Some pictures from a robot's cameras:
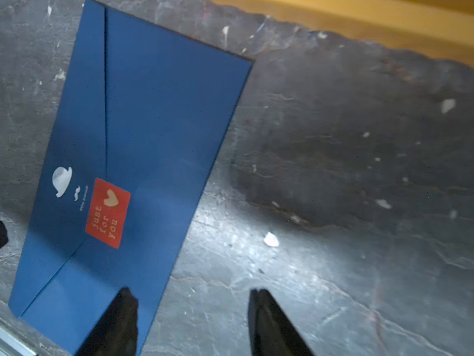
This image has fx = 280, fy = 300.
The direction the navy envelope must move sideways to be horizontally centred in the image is right.
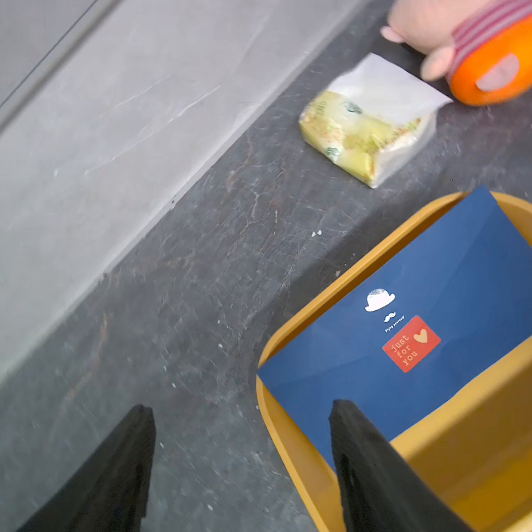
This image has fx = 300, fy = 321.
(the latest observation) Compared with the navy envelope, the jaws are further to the left in the image.
